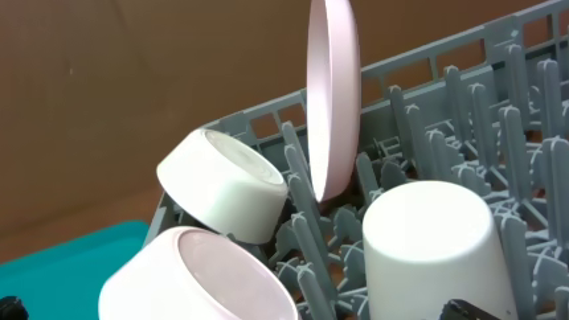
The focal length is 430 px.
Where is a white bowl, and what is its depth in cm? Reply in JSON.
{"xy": [222, 181], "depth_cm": 32.2}
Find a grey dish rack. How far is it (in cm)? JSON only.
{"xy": [507, 160], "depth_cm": 31.3}
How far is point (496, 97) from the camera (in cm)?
44.1
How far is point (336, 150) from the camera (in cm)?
29.8
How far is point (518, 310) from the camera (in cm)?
23.1
